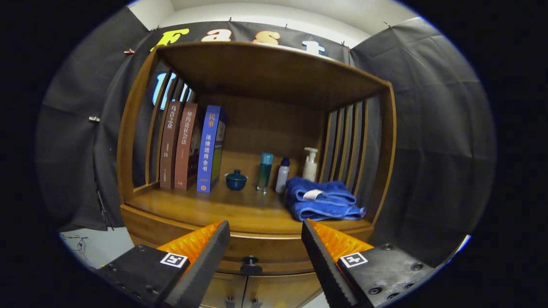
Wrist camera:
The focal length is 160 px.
Looking through the camera, pixel [189, 162] is about 38.6 centimetres away.
The estimated depth of pixel [231, 122] from the camera is 55.0 centimetres.
Going straight from pixel [349, 225] to pixel [329, 133] covers 41.0 centimetres.
